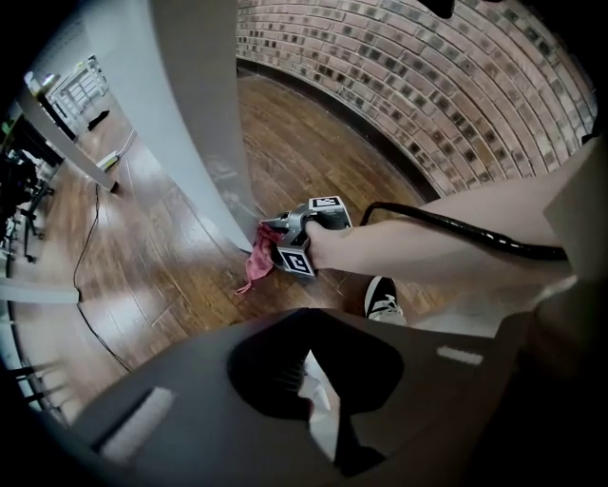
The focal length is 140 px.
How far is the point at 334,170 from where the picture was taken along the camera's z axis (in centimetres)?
53.8

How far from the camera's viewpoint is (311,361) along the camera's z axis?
0.342 metres

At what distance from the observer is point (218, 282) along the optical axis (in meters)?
0.351

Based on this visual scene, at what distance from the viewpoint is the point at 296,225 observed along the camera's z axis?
9.72 inches

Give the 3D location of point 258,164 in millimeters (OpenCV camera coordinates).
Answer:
(-173, -266, 472)

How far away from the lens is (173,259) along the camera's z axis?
0.333 m

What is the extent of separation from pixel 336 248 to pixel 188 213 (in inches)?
18.12

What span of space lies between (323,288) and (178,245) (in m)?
0.458

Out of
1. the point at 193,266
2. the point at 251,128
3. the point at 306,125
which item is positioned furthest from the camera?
the point at 306,125

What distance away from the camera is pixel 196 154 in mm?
68

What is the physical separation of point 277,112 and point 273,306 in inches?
32.94

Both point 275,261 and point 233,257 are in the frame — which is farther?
point 233,257

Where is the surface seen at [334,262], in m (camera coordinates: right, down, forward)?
(0.041, 0.036, 0.207)

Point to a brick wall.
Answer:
[427,87]

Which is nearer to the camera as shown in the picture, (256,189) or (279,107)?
(256,189)

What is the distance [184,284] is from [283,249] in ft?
1.142

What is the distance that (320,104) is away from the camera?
658 mm

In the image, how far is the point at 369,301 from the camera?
0.403 m
